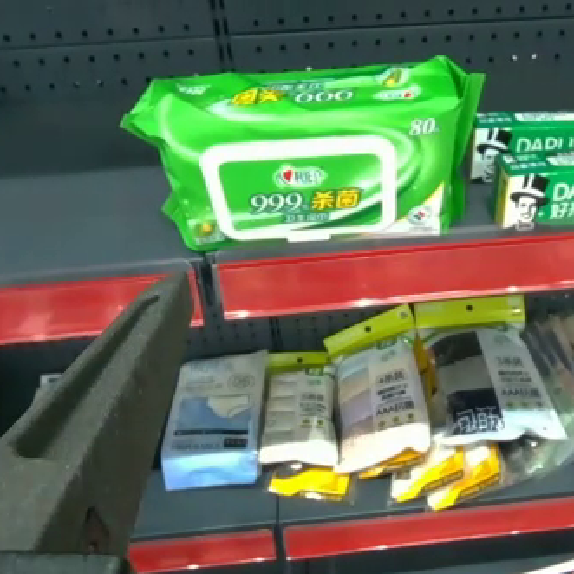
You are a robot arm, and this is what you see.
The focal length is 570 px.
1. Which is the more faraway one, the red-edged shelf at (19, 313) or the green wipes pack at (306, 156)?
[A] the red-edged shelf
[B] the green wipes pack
[A]
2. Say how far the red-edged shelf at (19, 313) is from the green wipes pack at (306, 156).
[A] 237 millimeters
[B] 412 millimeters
[A]
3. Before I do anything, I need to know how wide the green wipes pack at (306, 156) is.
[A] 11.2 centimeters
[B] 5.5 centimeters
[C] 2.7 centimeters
[A]
